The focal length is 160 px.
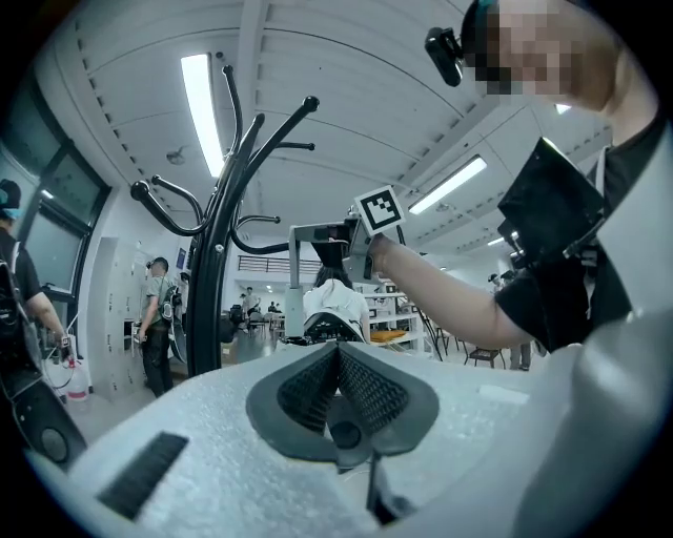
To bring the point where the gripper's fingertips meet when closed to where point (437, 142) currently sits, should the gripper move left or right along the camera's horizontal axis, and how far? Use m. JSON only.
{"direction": "right", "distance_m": 1.129}

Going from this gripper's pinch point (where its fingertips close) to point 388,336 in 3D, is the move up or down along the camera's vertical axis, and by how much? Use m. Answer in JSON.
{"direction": "down", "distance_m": 1.130}

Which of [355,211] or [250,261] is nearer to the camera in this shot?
[355,211]

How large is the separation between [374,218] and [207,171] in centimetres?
250.6

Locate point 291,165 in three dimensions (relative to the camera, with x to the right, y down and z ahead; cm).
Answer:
(-56.1, -125.6, 173.8)

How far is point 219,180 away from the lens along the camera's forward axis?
218 millimetres

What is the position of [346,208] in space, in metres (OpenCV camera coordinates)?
(0.163, -1.018, 2.685)

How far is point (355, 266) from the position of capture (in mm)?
270

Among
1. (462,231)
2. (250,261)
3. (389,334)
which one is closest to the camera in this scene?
(389,334)

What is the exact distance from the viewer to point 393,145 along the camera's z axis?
4.845 ft

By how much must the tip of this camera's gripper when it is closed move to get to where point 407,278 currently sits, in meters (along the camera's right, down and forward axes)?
(0.105, -0.033, 0.134)

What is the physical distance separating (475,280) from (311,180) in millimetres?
5048

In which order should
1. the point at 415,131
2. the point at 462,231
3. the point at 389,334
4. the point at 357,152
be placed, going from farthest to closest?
1. the point at 462,231
2. the point at 389,334
3. the point at 357,152
4. the point at 415,131

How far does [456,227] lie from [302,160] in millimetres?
3331

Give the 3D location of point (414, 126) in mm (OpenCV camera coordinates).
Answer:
(795, -1438, 1217)

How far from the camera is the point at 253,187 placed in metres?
1.90

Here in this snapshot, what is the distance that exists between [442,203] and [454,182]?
0.55 metres

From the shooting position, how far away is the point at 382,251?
25.8cm

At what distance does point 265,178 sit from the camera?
189.0 cm

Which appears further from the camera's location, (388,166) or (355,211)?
(388,166)

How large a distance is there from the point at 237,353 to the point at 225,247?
3.46 meters

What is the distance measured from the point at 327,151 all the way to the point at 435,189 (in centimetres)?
137.3

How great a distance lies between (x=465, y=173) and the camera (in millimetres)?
1331

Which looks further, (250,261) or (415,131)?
(250,261)

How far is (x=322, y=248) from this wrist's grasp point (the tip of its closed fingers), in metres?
0.21

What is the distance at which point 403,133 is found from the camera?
131.8 cm

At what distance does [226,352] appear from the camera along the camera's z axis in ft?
7.41
